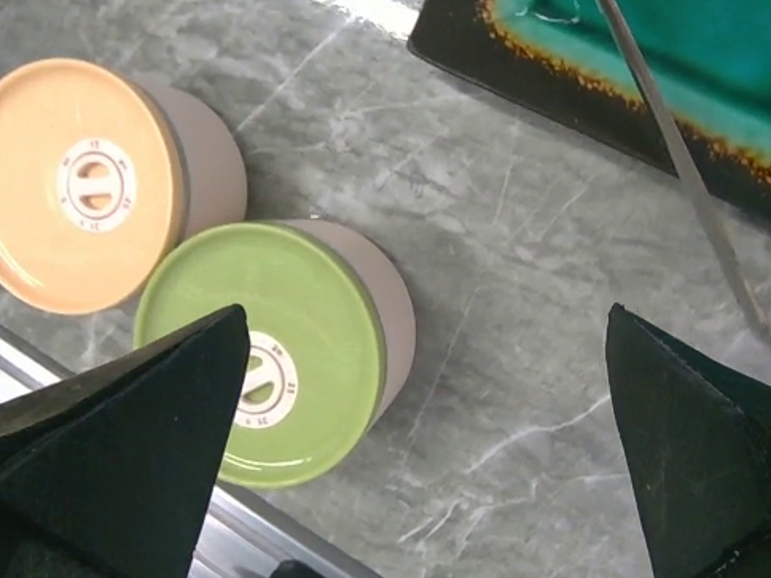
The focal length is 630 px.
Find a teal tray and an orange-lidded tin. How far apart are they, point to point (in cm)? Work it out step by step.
Teal tray: pixel (457, 18), depth: about 28.4 cm
Orange-lidded tin: pixel (70, 185), depth: about 28.3 cm
Gap across the image: about 19.2 cm
Depth gap = 28.4 - 28.3 = 0.1 cm
Distance = sqrt(gap across the image^2 + depth gap^2) = sqrt(19.2^2 + 0.1^2) = 19.2 cm
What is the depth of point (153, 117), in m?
0.268
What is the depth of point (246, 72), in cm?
33.3
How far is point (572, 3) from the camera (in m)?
0.285
